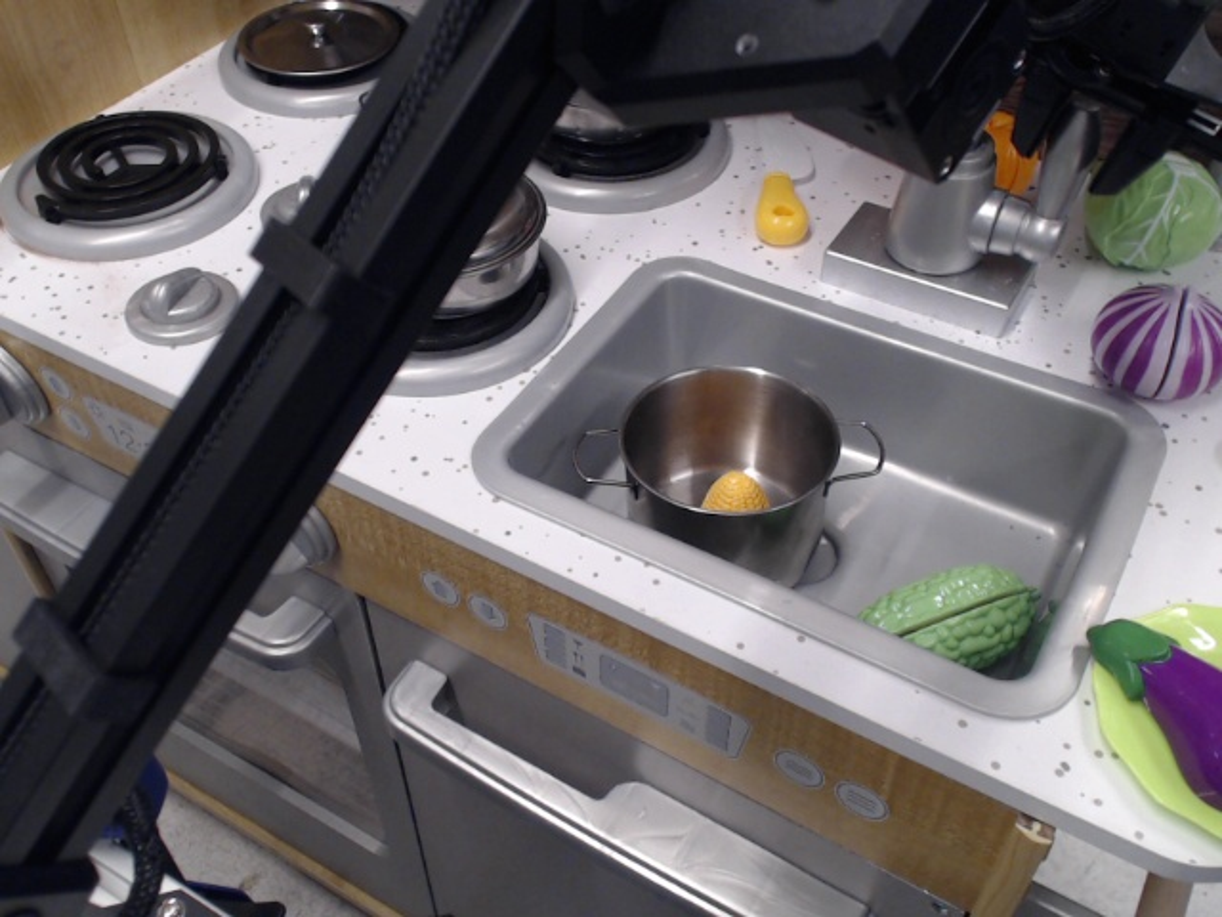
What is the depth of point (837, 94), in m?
0.173
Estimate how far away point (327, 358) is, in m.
0.181
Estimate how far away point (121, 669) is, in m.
0.184
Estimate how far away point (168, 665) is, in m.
0.191
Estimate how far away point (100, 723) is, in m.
0.187
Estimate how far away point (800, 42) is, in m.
0.170
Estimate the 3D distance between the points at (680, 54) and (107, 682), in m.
0.133
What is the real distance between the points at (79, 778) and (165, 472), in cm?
5.3
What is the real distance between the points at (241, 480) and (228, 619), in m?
0.028
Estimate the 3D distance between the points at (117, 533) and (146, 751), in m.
0.039
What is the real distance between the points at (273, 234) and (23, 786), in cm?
9.6
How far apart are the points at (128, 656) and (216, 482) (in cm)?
3.2
